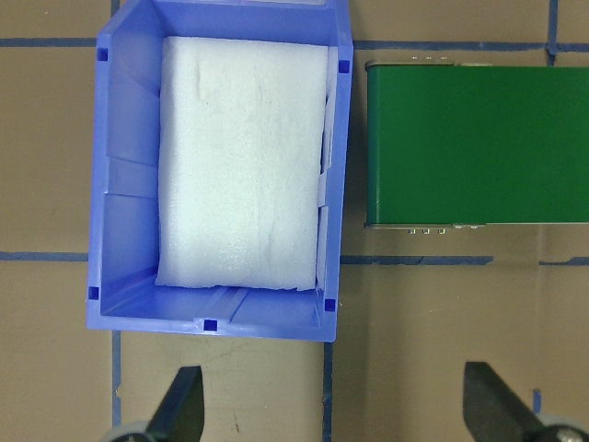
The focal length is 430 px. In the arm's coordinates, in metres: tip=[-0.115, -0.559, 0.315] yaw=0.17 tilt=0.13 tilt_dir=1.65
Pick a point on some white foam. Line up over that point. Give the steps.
White foam: at (244, 101)
Where the gripper would land: (308, 280)
Gap right in the picture ≈ -0.063 m
Gap up in the picture ≈ 0.187 m
Picture right, in the arm's axes = (cos(yaw), sin(yaw)) = (cos(0.17), sin(0.17)) = (0.986, 0.169)
Picture up, in the arm's axes = (-sin(yaw), cos(yaw)) = (-0.169, 0.986)
Move = gap right · picture right + gap up · picture up = -0.063 · (0.986, 0.169) + 0.187 · (-0.169, 0.986) = (-0.094, 0.174) m
Target = tip + move = (-0.115, -0.559) + (-0.094, 0.174) = (-0.209, -0.385) m
Length of the move = √((-0.094)² + 0.174²) = 0.198 m
Already lined up (within 0.02 m)? 0.198 ≥ 0.02, so no
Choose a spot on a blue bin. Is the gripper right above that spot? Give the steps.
Blue bin: at (125, 301)
Where the gripper would land: (308, 280)
Gap right in the picture ≈ -0.165 m
Gap up in the picture ≈ -0.007 m
Picture right, in the arm's axes = (cos(yaw), sin(yaw)) = (cos(0.17), sin(0.17)) = (0.986, 0.169)
Picture up, in the arm's axes = (-sin(yaw), cos(yaw)) = (-0.169, 0.986)
Move = gap right · picture right + gap up · picture up = -0.165 · (0.986, 0.169) + (-0.007) · (-0.169, 0.986) = (-0.162, -0.035) m
Target = tip + move = (-0.115, -0.559) + (-0.162, -0.035) = (-0.277, -0.594) m
Length of the move = √((-0.162)² + (-0.035)²) = 0.166 m
Lined up (within 0.02 m)? 0.166 ≥ 0.02, so no
